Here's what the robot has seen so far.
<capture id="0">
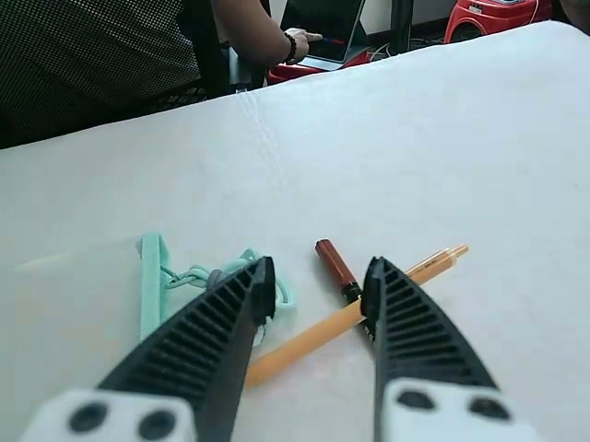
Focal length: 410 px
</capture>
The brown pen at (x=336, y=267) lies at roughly 0.276 metres from the camera.
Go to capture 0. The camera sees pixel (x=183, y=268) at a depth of 0.304 metres.
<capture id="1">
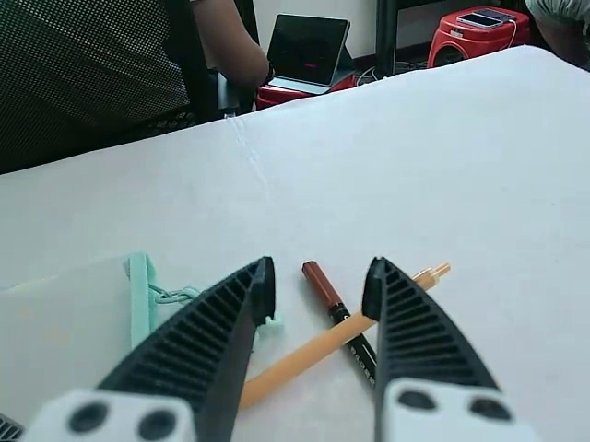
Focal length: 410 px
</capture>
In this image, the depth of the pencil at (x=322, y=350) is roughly 0.229 metres.
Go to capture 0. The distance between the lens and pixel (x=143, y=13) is 0.610 metres.
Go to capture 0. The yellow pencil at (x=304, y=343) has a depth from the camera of 0.229 metres.
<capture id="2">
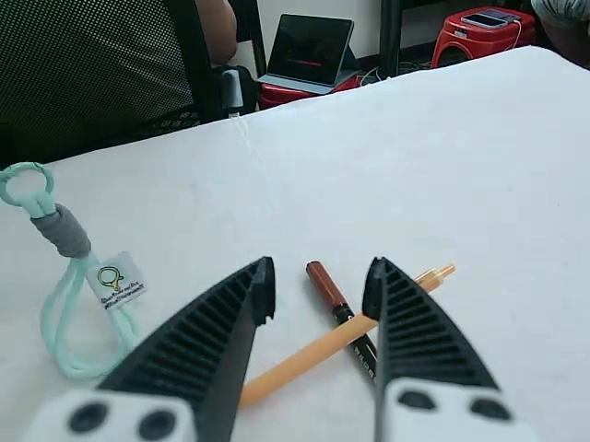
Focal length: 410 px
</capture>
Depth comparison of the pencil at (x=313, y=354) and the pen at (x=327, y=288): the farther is the pen.
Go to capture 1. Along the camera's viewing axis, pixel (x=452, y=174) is 0.386 metres out.
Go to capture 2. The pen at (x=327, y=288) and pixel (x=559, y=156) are 0.274 metres apart.
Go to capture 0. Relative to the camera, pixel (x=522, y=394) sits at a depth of 0.215 metres.
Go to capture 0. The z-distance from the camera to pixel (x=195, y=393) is 0.084 metres.
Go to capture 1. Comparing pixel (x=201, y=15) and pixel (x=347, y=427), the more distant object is pixel (x=201, y=15).
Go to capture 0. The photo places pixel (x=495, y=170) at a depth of 0.362 metres.
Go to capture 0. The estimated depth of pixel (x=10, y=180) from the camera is 0.420 metres.
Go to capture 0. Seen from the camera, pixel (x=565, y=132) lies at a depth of 0.395 metres.
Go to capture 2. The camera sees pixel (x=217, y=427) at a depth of 0.088 metres.
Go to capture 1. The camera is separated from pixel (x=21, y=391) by 0.245 metres.
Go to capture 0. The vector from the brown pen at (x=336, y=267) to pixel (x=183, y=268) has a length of 0.114 metres.
